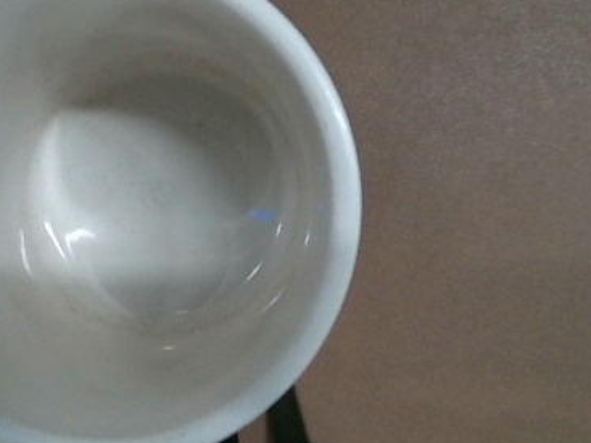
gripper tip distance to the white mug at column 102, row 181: 7 cm.
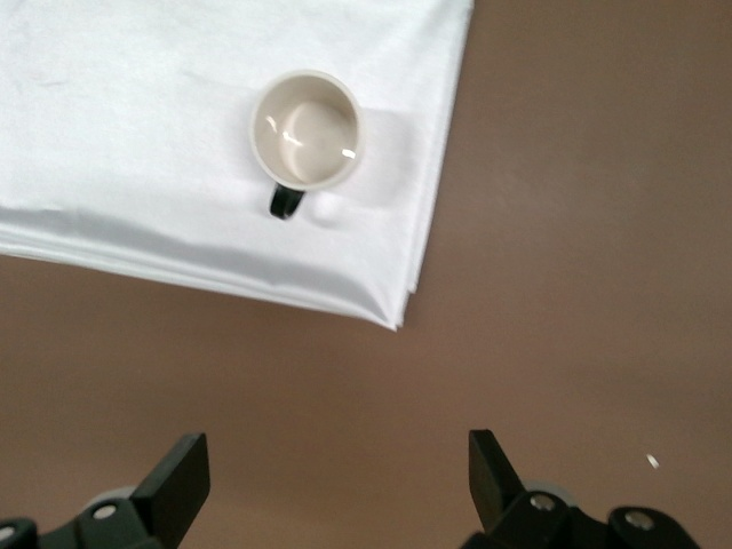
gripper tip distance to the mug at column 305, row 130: 35 cm.
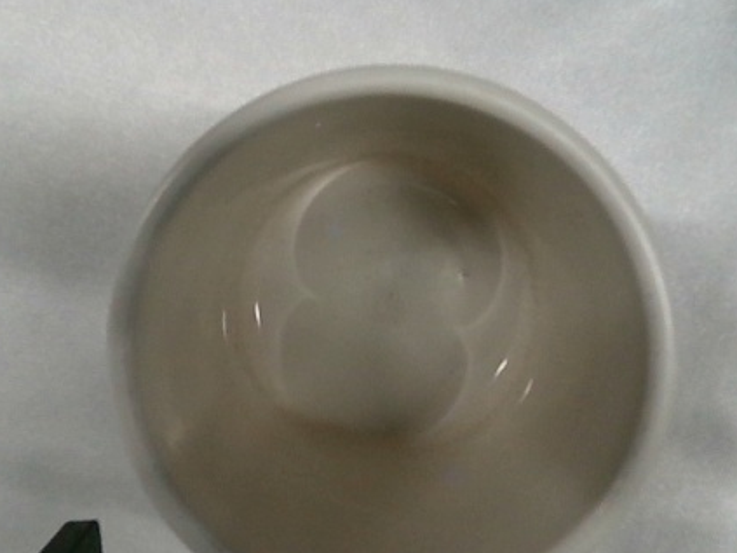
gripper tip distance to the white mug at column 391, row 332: 6 cm.
